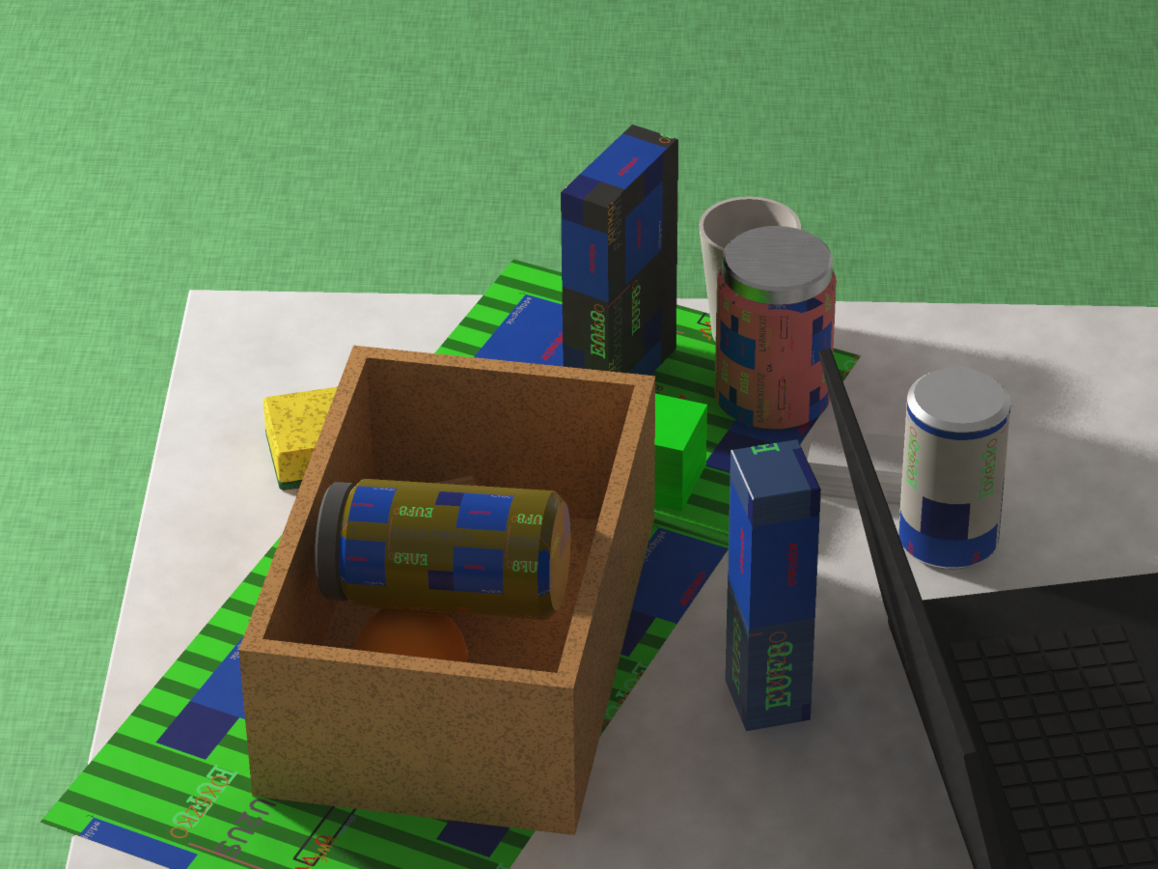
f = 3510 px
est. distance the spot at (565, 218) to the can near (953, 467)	31cm
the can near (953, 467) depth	224cm
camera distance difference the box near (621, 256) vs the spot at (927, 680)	38cm
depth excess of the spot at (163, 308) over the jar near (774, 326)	126cm
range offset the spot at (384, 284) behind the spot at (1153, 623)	140cm
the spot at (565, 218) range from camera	234cm
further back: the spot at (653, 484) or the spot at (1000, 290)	the spot at (1000, 290)
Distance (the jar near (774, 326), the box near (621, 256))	11cm
